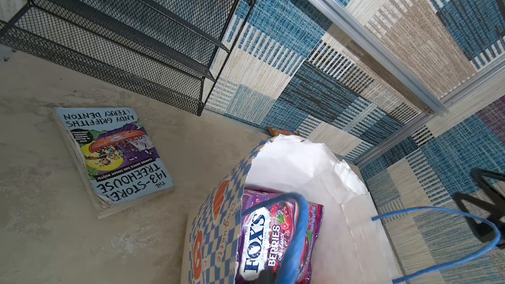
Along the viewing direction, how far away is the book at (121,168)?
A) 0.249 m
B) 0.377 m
B
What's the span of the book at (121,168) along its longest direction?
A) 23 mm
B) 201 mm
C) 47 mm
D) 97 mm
B
